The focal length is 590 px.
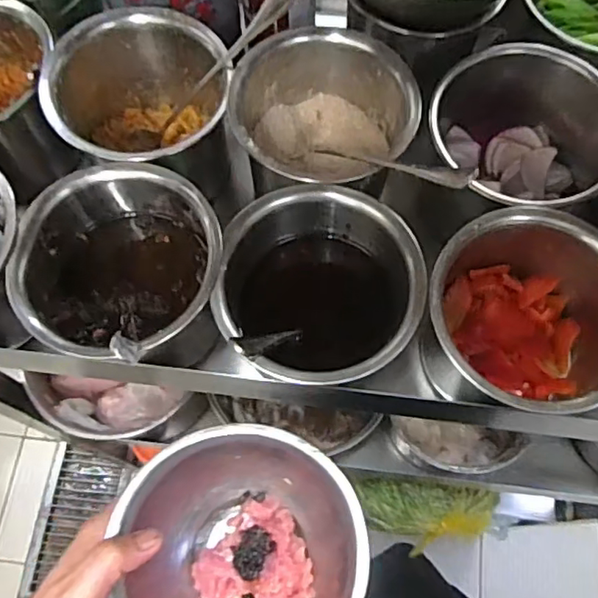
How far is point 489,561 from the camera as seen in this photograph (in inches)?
55.13

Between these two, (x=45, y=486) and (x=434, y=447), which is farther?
(x=45, y=486)

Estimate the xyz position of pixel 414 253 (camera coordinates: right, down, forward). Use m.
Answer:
(0.066, -0.026, 0.335)

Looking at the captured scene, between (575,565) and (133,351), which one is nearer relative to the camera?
(133,351)

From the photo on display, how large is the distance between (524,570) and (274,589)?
1.292 metres

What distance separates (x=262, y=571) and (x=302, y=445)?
85 mm

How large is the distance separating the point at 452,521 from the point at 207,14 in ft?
2.240

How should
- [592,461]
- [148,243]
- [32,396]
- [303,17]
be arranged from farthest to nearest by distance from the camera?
[592,461] > [32,396] > [303,17] > [148,243]

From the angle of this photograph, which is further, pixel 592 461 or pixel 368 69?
pixel 592 461

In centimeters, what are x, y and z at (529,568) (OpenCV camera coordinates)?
(57.2, 66.8, 140.5)

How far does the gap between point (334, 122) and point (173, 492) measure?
283mm

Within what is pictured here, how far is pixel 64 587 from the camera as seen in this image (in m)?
0.316

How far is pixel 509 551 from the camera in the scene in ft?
4.646

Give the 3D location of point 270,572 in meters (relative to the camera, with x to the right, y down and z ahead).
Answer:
(-0.018, 0.173, 0.362)

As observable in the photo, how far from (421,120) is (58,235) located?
9.14 inches

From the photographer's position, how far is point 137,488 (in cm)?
35.7

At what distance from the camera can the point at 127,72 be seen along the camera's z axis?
43.3cm

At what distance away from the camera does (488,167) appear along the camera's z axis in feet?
1.399

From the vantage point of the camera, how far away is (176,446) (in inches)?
14.43

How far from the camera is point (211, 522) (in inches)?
15.64

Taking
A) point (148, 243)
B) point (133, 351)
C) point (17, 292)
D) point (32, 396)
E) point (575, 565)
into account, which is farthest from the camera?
point (575, 565)

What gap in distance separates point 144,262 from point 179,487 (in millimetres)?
148

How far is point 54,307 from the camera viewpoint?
1.169 feet
